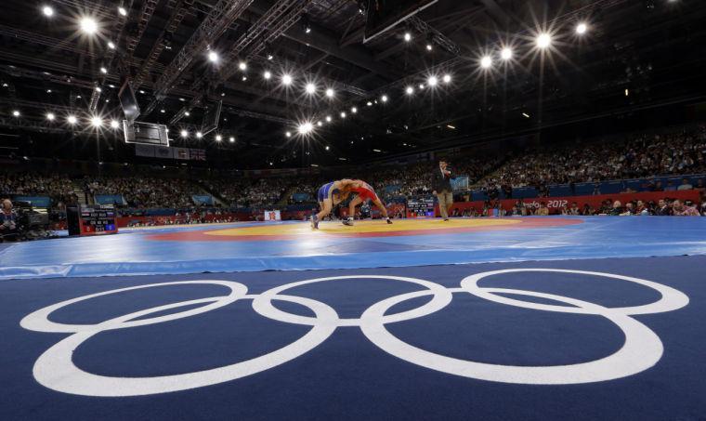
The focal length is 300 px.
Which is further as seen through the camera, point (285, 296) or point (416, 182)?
point (416, 182)

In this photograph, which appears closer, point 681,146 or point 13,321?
point 13,321

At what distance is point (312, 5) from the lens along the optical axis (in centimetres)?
962

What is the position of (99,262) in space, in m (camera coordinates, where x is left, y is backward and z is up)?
(2.46, -2.91, -0.51)

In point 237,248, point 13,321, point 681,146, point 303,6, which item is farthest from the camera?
point 681,146

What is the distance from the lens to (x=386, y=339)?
4.10 feet

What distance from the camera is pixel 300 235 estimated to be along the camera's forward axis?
5.38 metres

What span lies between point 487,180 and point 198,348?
24.7 metres

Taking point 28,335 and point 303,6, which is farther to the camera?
point 303,6

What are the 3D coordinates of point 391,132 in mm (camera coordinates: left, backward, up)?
(-3268, -25344, 6615)

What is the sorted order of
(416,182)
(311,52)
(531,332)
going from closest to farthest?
(531,332), (311,52), (416,182)

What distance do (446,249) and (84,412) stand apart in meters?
2.67

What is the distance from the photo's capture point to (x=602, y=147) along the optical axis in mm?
19031

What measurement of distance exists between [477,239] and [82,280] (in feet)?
13.5

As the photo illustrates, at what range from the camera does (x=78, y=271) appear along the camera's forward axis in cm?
285

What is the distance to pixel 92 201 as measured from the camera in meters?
24.9

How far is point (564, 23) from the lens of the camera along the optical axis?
970 centimetres

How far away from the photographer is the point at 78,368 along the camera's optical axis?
1.09m

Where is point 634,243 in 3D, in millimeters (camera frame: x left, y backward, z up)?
(-2792, -2961, -322)

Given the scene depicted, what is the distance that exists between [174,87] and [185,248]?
1319 centimetres

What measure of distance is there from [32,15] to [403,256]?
552 inches

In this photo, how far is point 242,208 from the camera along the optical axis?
87.5ft

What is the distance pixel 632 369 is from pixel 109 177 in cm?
3584
